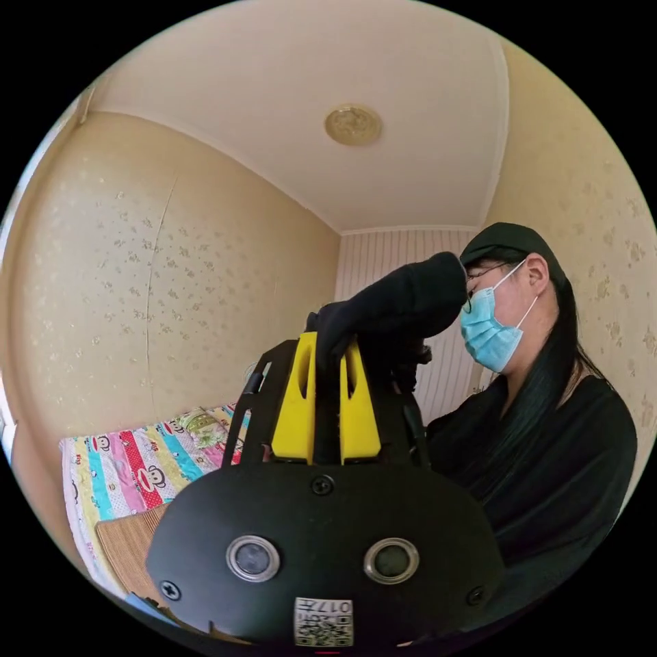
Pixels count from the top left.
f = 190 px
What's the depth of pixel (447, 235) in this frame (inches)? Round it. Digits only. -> 104
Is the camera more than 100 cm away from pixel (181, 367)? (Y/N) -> Y
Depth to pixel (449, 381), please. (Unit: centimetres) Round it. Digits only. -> 263
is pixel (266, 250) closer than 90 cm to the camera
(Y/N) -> N
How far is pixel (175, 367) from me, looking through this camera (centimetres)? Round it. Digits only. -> 141
